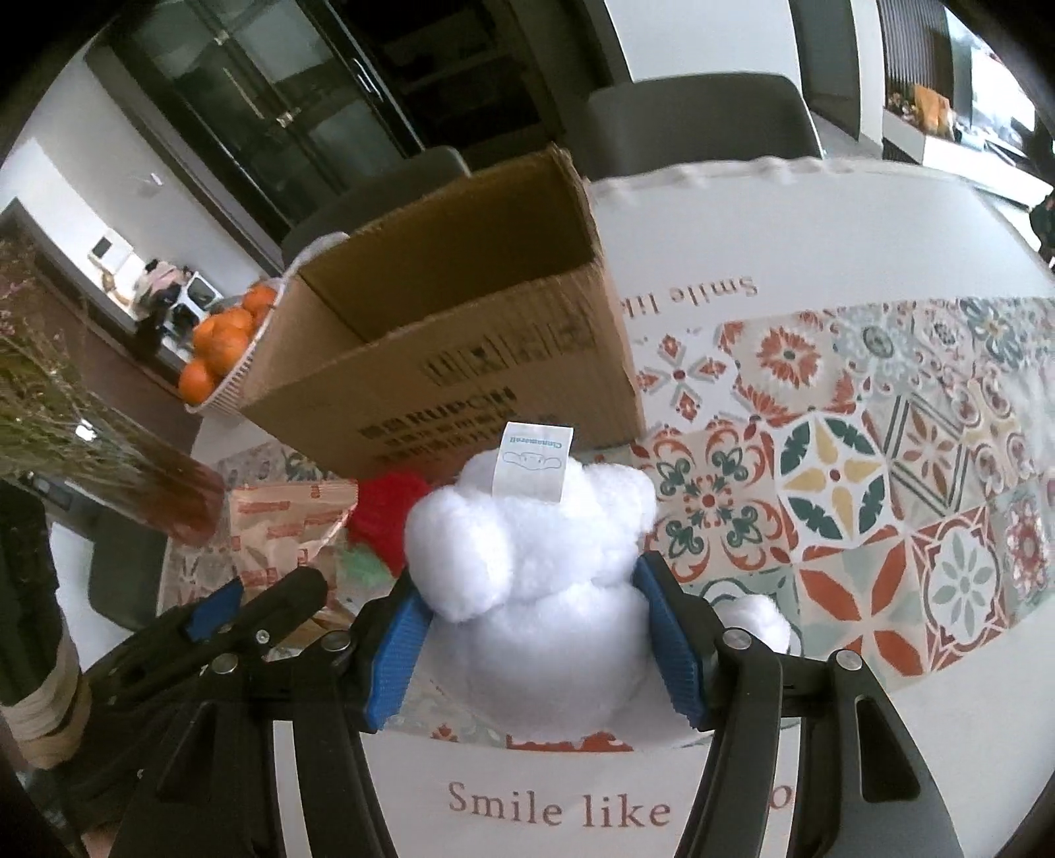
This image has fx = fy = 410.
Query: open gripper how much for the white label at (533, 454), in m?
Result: 0.017 metres
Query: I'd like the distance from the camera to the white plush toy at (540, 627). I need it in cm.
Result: 9.3 centimetres
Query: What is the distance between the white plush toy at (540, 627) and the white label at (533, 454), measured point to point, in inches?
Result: 1.7 inches
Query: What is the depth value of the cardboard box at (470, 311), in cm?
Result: 15.9 centimetres
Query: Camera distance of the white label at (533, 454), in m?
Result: 0.105 metres
